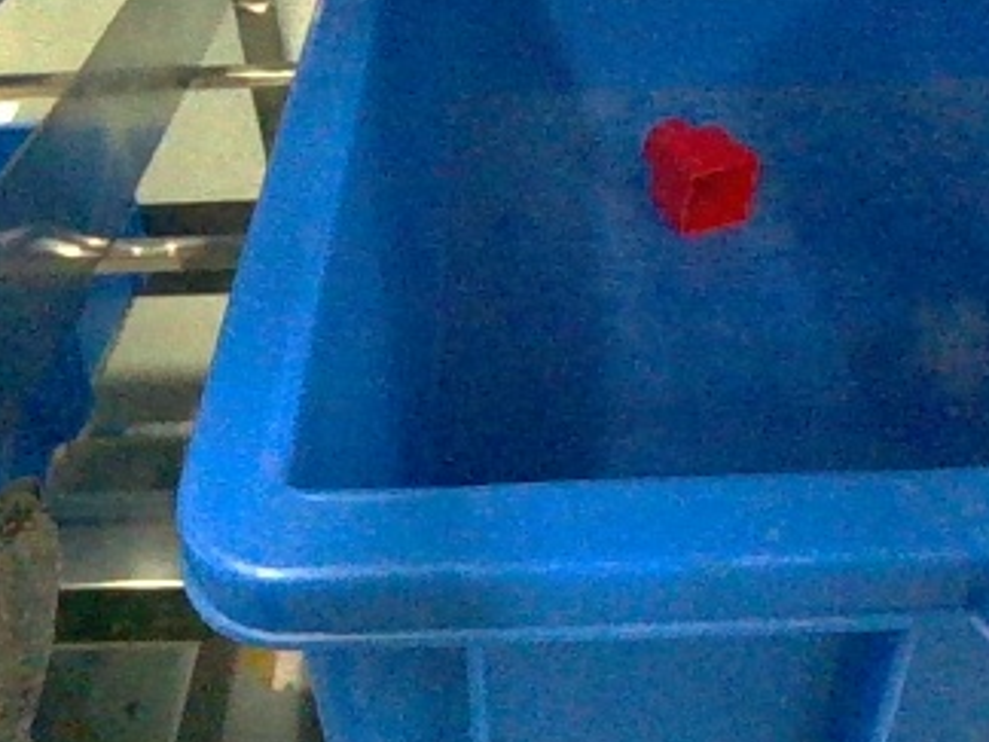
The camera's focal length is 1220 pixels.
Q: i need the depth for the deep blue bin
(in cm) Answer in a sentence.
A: I'd say 16.5 centimeters.
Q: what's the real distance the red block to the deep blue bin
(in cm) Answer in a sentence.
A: The distance is about 37.4 centimeters.
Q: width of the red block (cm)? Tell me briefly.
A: Something like 5.1 centimeters.
